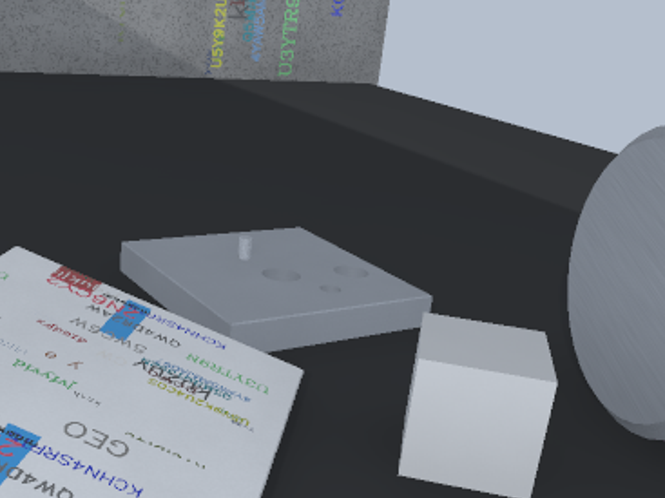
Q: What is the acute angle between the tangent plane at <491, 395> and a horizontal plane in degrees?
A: Approx. 90°.
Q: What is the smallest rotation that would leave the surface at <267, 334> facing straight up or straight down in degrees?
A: Approx. 90°.
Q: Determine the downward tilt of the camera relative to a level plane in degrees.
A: Approx. 17°.
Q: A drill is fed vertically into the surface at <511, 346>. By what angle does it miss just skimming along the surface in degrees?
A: Approx. 90°.
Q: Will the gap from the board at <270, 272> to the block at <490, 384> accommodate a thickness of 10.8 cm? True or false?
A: False.
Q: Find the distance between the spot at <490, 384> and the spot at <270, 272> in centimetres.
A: Approx. 12.7 cm.
